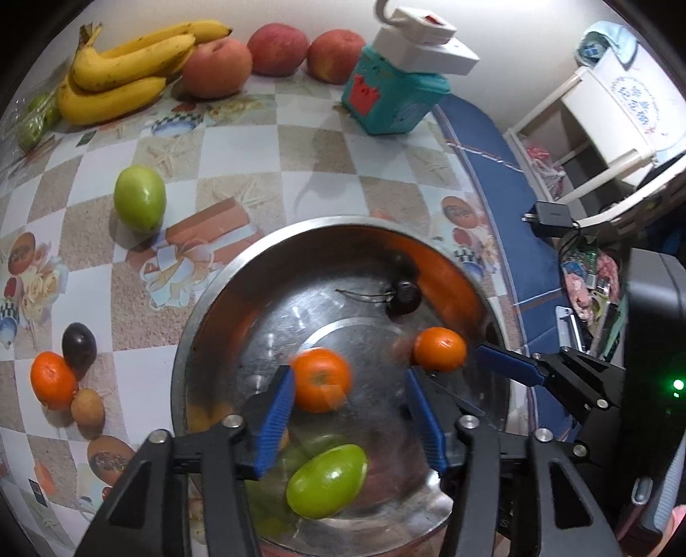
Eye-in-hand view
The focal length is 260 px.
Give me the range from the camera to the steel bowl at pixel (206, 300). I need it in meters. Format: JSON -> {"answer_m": 0.121}
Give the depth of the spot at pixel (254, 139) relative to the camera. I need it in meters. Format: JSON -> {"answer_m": 0.186}
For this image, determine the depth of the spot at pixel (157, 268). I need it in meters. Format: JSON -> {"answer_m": 0.142}
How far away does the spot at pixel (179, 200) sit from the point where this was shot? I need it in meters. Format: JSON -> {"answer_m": 0.155}
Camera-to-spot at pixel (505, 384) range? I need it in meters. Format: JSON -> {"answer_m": 0.181}
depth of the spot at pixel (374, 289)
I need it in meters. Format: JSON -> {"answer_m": 0.193}
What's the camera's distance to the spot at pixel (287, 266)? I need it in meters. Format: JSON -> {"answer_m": 0.156}
